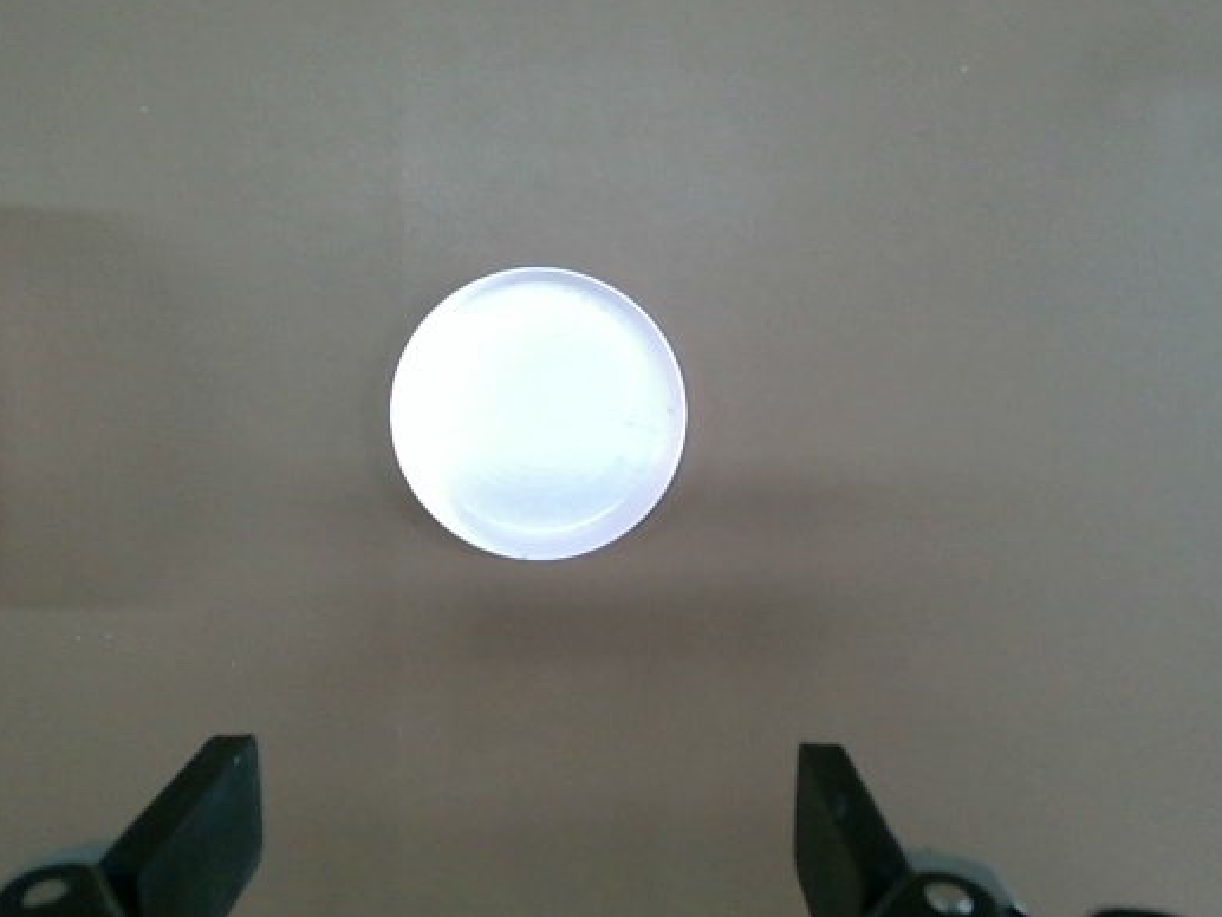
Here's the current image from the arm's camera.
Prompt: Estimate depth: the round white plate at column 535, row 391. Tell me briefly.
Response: Roughly 588 mm.

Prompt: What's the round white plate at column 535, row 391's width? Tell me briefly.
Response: Best guess: 185 mm.

